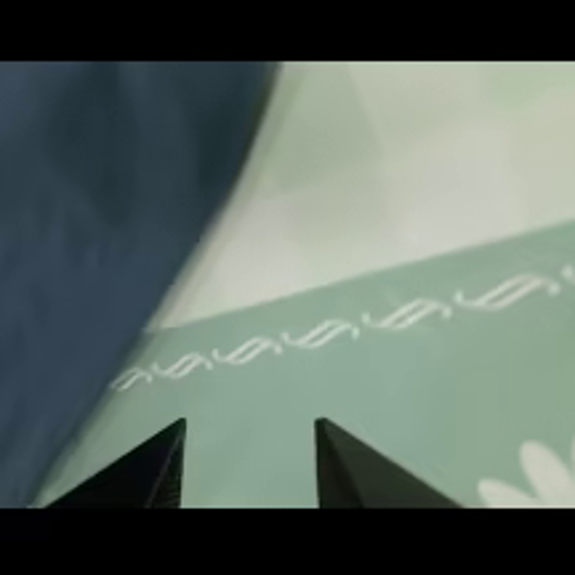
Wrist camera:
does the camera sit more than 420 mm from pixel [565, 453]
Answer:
No.
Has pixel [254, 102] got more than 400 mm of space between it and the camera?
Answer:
No.
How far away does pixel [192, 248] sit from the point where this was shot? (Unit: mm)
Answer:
About 267 mm from the camera.
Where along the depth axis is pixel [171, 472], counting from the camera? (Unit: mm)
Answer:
Close to 166 mm.
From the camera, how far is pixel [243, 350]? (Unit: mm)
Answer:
Approximately 269 mm.
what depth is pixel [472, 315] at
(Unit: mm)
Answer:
Its depth is about 226 mm.
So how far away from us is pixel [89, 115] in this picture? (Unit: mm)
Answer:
Close to 260 mm.
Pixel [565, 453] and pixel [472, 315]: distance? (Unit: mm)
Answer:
59 mm or so.
